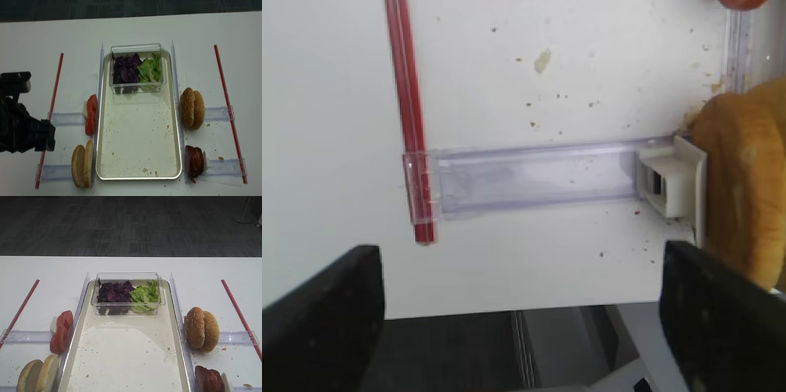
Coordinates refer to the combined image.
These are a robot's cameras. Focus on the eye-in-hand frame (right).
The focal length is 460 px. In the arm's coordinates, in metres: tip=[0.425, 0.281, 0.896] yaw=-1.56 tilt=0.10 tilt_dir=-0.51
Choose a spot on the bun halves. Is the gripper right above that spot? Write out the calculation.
Bun halves: pixel (756, 186)
Spot straight below the gripper: (506, 152)
Offset right in the picture: about 0.086 m
Offset up in the picture: about 0.007 m (as if seen from straight overhead; perspective puts the point's pixel below the landing spot)
Picture right, in the arm's axes = (cos(yaw), sin(yaw)) = (cos(-1.56), sin(-1.56)) = (0.011, -1.000)
Picture up, in the arm's axes = (-sin(yaw), cos(yaw)) = (1.000, 0.011)
Move = offset right * picture right + offset up * picture up = 0.086 * (0.011, -1.000) + 0.007 * (1.000, 0.011) = (0.008, -0.086) m
Goal = tip + move = (0.425, 0.281) + (0.008, -0.086) = (0.433, 0.195) m
Length of the move = sqrt(0.008^2 + (-0.086)^2) = 0.086 m
Lined up (within 0.02 m)? 0.086 >= 0.02, so no
